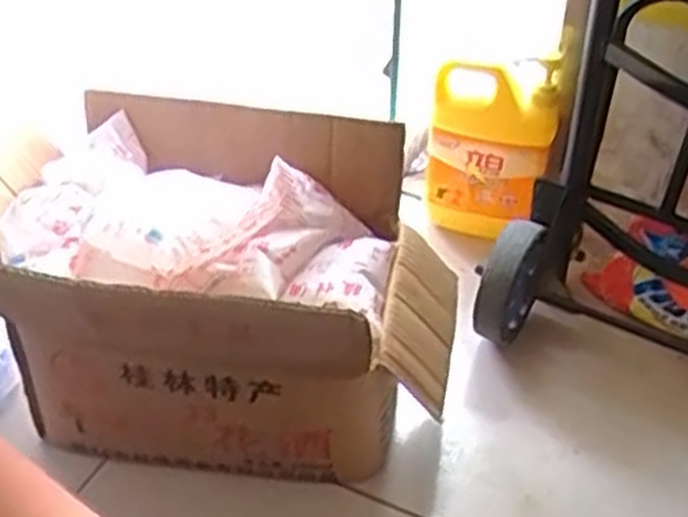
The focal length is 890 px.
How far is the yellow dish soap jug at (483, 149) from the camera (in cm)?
107.4
